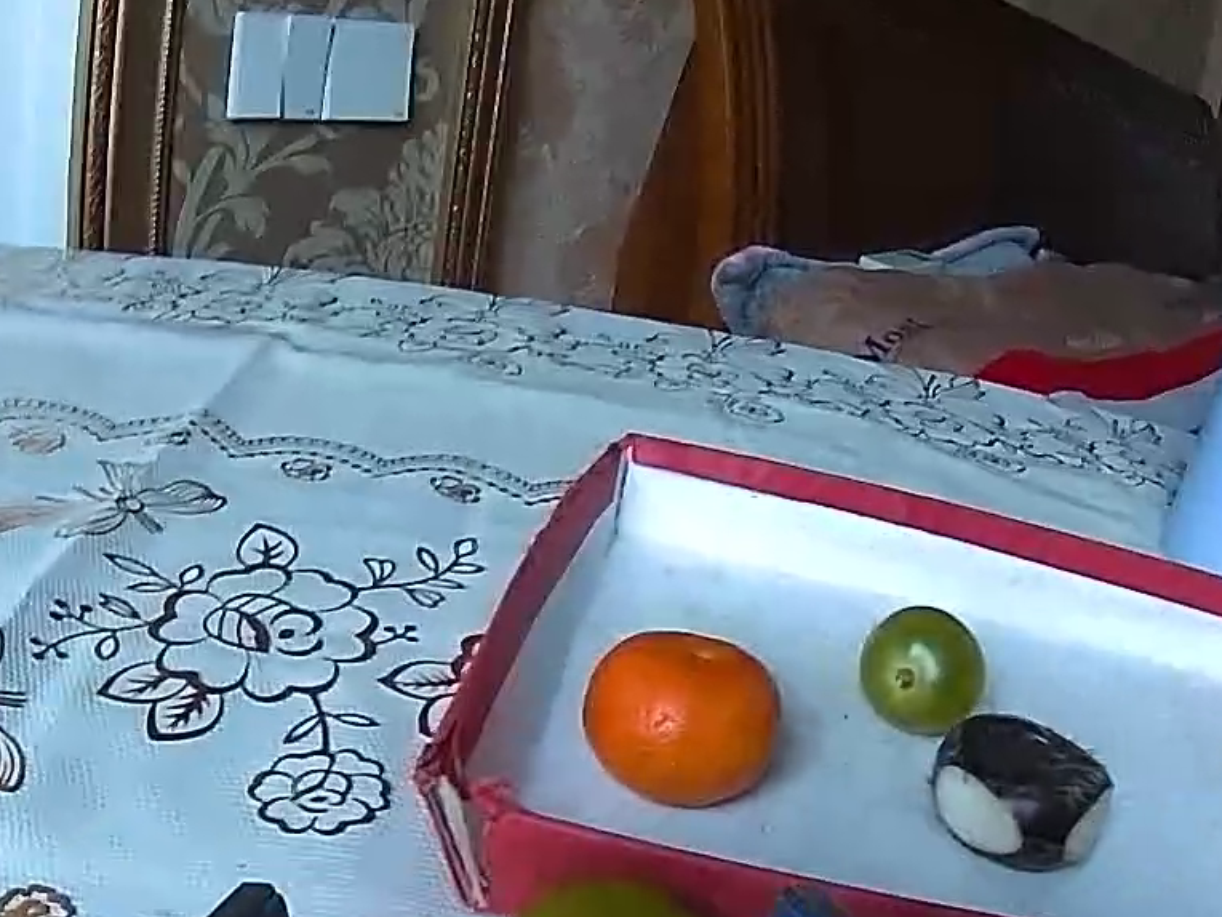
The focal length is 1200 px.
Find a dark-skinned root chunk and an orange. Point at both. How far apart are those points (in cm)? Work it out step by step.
Dark-skinned root chunk: pixel (1019, 794), depth ≈ 25.1 cm
Orange: pixel (682, 714), depth ≈ 25.3 cm
Gap across the image ≈ 8.0 cm
Depth gap = 25.3 - 25.1 = 0.2 cm
Straight-line distance = sqrt(gap across the image^2 + depth gap^2) = sqrt(8.0^2 + 0.2^2) = 8.0 cm
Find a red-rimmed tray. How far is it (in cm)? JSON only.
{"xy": [1214, 692], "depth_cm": 34.6}
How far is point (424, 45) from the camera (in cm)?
96.0
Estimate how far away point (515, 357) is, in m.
0.544
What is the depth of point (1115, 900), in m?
0.253
